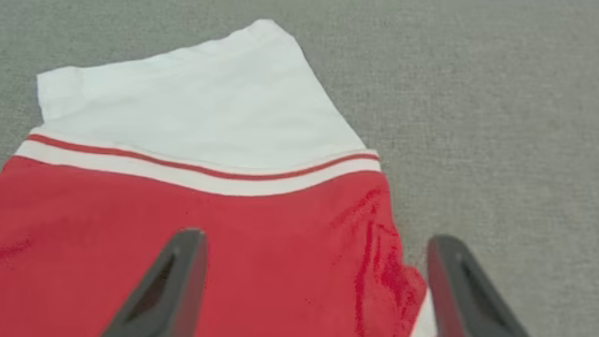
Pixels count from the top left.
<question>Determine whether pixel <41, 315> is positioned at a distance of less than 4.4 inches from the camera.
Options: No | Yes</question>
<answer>No</answer>
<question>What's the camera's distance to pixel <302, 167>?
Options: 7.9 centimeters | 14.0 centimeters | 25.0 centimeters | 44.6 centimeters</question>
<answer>25.0 centimeters</answer>
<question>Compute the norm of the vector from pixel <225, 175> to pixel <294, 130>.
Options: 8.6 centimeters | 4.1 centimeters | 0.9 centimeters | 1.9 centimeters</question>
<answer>4.1 centimeters</answer>
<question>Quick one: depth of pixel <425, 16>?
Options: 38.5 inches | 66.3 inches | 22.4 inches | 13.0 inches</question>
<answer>13.0 inches</answer>
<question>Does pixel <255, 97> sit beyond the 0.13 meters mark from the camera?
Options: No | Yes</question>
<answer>Yes</answer>
